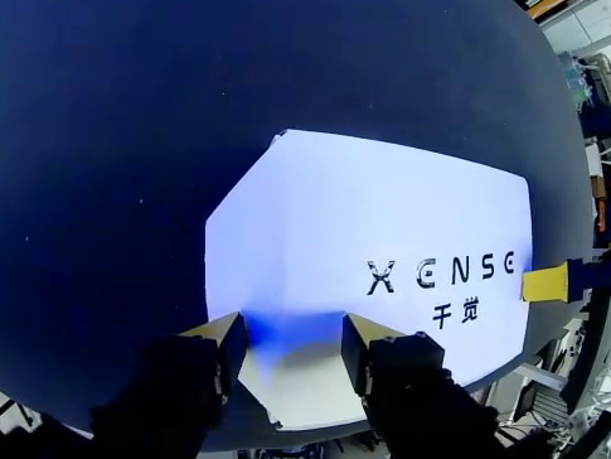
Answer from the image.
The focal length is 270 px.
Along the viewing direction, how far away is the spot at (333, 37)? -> Around 6.2 inches.
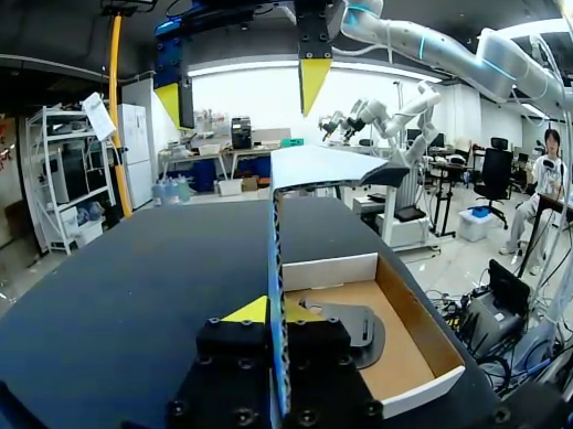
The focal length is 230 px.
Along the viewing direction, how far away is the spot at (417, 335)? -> Around 7.2 inches.
